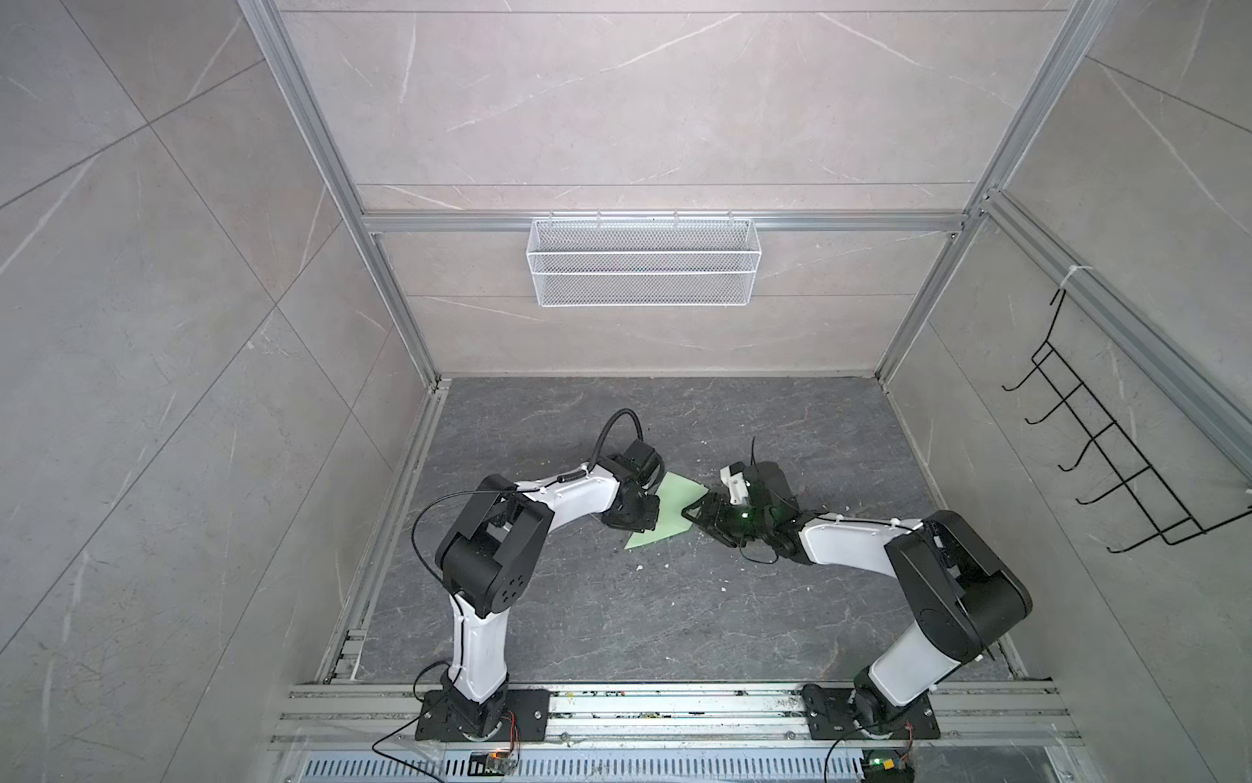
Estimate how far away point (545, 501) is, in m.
0.55
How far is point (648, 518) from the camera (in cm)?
86.3
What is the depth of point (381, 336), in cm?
106.4
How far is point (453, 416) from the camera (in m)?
1.15
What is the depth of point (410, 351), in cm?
117.7
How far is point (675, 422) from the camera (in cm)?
113.6
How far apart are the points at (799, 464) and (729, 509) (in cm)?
30.8
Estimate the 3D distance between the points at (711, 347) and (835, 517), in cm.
63.7
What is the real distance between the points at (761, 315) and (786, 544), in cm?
62.6
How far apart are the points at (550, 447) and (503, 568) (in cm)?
59.2
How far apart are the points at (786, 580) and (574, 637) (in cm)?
40.1
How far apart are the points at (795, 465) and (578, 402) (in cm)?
53.4
